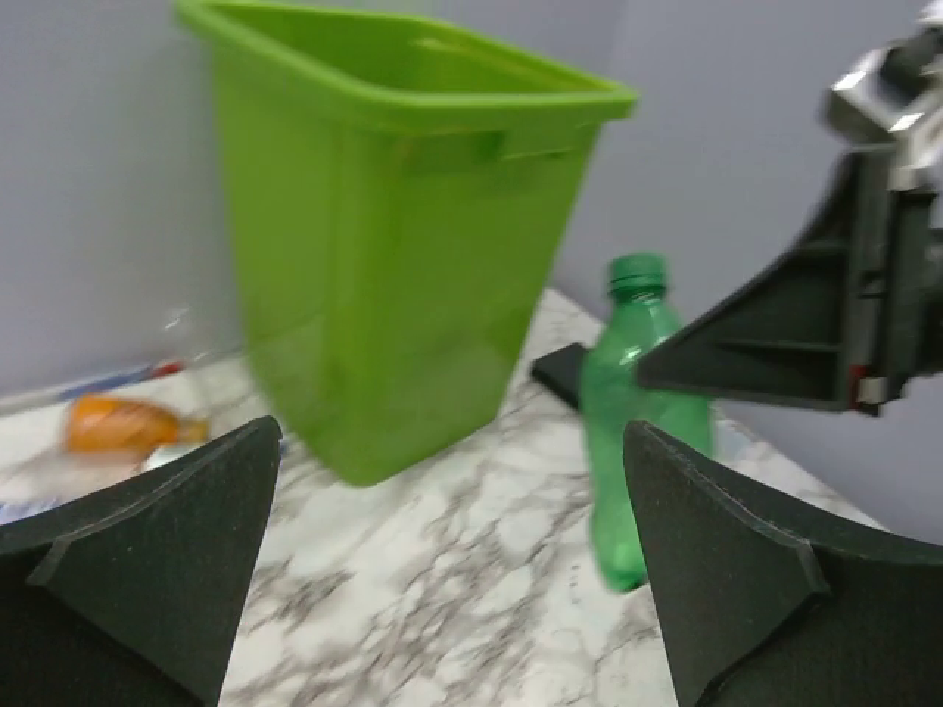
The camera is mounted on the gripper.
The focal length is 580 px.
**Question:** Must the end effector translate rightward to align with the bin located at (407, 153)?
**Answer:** Nope.

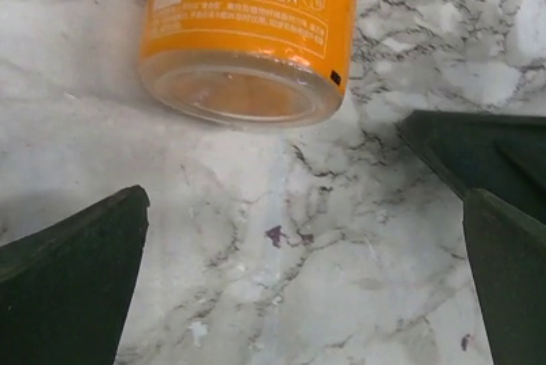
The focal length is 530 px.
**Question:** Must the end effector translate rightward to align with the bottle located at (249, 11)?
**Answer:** Nope.

